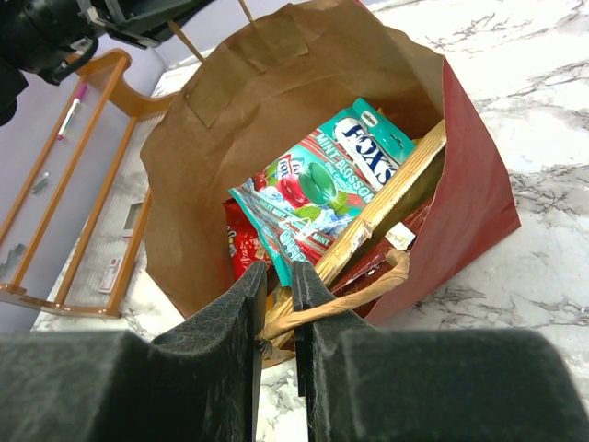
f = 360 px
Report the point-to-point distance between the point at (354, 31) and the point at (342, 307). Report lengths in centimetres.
The distance is about 27.6 centimeters.
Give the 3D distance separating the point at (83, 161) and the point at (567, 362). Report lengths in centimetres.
I'd say 89.8 centimeters.
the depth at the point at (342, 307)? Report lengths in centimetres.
That's 9.3 centimeters.
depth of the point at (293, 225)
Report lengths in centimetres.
About 32.2 centimeters.
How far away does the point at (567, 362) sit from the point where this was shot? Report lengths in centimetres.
Approximately 31.2 centimeters.
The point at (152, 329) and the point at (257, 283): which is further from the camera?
I think the point at (152, 329).
